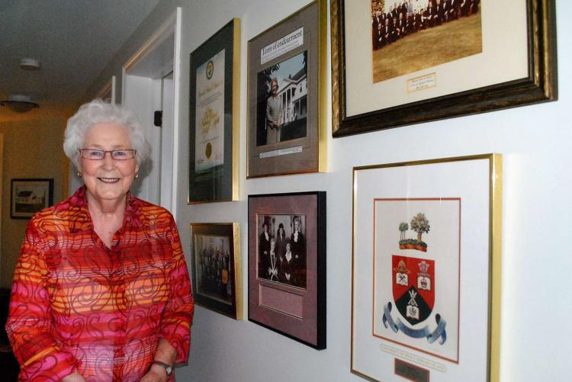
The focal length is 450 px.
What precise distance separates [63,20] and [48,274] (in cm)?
192

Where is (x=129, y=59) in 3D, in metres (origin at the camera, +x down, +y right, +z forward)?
(-0.83, -1.00, 2.84)

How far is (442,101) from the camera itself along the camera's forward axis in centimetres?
80

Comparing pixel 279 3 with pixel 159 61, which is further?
pixel 159 61

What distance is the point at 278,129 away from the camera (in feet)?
4.16

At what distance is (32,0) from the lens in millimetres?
2371

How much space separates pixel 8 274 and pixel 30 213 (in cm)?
83

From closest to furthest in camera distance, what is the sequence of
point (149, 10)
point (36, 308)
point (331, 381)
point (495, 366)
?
1. point (495, 366)
2. point (331, 381)
3. point (36, 308)
4. point (149, 10)

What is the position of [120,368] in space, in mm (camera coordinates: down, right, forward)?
(549, -510, 1381)

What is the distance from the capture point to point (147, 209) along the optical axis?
1.58 metres

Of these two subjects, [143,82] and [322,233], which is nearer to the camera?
[322,233]

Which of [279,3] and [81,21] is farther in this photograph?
[81,21]

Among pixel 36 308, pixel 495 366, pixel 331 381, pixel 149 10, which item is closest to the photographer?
pixel 495 366

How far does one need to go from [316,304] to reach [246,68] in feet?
2.65

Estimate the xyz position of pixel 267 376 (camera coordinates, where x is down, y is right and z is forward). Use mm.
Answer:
(561, -57, 1353)

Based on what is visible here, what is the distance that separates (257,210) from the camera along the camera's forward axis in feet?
4.51

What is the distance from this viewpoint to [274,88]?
129 cm

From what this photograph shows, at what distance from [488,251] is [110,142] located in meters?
1.22

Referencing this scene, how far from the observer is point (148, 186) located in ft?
9.07

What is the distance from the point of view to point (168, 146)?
9.01 feet

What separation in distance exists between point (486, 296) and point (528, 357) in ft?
0.34

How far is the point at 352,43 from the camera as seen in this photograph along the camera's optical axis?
1.01 metres

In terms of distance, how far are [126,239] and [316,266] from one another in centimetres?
69
